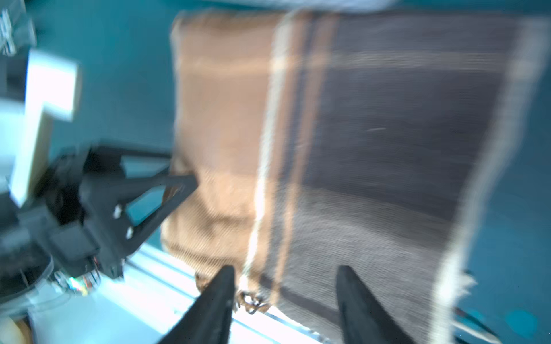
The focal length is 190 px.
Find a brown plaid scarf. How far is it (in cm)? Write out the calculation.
Position in the image: (349, 124)
Opposite edges: (172, 166), (494, 182)
Size in pixels = sqrt((494 - 172)^2 + (182 - 166)^2) = 322 px
Actual size: about 27.0 cm
Depth = focal length * actual size / size in pixels = 190 * 27.0 / 322 = 15.9 cm
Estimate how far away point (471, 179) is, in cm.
13.2
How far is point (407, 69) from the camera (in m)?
0.139
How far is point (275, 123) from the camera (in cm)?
16.7
